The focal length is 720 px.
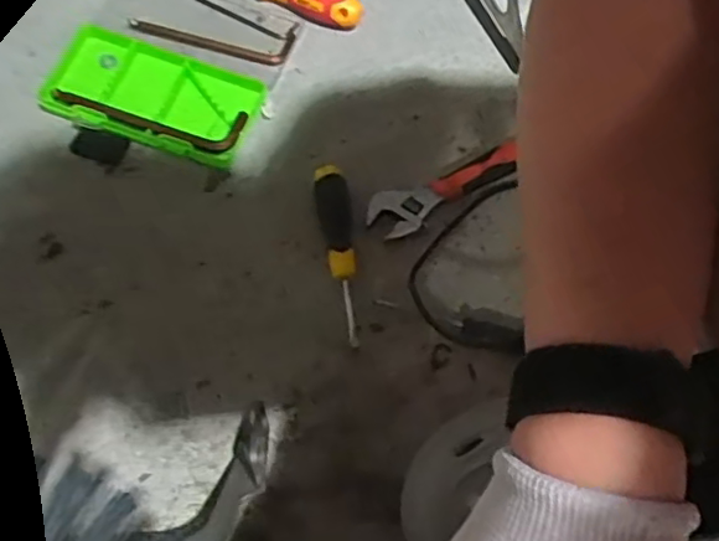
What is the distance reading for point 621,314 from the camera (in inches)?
8.64

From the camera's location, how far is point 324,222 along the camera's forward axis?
2.036 feet

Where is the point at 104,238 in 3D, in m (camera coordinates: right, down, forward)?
(-0.212, -0.026, 0.598)

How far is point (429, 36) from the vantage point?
29.03 inches

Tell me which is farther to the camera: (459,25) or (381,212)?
(459,25)

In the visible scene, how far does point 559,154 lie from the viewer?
0.826 ft

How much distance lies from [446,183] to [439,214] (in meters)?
0.030

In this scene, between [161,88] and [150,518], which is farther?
[161,88]

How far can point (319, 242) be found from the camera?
2.014 feet

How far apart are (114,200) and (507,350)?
35.6 centimetres

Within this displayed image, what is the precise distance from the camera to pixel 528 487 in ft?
0.694

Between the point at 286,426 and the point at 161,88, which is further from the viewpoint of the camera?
the point at 161,88

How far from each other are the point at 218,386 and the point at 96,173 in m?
0.228

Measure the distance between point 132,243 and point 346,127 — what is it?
0.715 feet

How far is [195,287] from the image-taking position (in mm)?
590

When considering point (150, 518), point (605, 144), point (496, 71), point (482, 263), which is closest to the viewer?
point (605, 144)

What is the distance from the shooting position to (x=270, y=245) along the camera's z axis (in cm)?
61.6

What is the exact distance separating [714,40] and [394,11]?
542 millimetres

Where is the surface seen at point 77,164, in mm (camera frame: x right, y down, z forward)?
(-248, -93, 632)

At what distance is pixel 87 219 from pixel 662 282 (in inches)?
19.77

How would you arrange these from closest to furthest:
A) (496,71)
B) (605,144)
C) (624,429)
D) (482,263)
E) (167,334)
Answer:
(624,429)
(605,144)
(167,334)
(482,263)
(496,71)

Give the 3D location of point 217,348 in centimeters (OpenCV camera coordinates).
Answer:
(-11.1, 6.0, 56.2)

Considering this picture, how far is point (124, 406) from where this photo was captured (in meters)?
0.542
